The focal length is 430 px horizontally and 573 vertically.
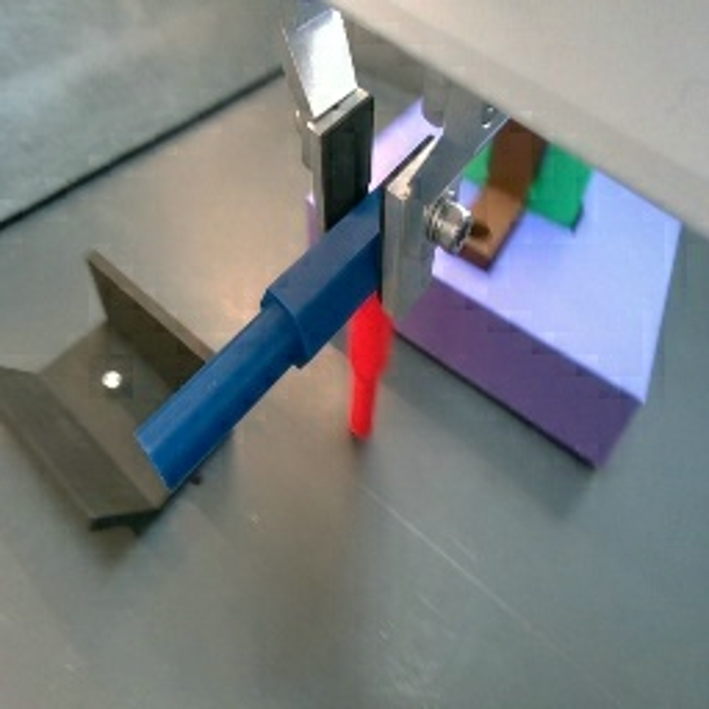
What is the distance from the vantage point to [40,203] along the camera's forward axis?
38.4cm

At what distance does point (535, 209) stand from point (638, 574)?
0.628 feet

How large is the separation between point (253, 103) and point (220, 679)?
0.47 meters

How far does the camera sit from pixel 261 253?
368 millimetres

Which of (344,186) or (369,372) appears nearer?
(344,186)

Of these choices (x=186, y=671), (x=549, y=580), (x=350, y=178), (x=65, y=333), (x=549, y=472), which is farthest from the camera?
(x=65, y=333)

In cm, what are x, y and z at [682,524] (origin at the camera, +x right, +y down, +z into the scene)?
(19.8, 7.5, 25.2)

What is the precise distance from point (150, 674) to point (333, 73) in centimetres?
20.6

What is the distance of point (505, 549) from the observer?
23.8 cm

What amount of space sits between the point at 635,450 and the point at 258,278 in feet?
0.93

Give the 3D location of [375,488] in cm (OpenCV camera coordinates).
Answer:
(1.7, 5.9, 25.4)

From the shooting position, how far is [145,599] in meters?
0.21

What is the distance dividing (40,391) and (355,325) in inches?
7.72

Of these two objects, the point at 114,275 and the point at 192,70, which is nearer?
the point at 114,275

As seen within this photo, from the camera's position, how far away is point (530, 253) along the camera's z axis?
29.4 cm

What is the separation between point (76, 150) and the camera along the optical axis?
0.40 metres

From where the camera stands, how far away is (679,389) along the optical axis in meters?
0.31

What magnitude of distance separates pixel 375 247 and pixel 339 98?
37 millimetres

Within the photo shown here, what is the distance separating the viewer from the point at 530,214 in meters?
0.32

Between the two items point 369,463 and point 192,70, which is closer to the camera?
point 369,463

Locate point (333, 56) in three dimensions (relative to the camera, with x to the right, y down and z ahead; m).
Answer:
(-0.004, -0.069, 0.133)

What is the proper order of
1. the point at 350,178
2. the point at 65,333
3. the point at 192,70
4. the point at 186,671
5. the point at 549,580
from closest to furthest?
1. the point at 350,178
2. the point at 186,671
3. the point at 549,580
4. the point at 65,333
5. the point at 192,70

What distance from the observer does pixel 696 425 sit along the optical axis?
293mm
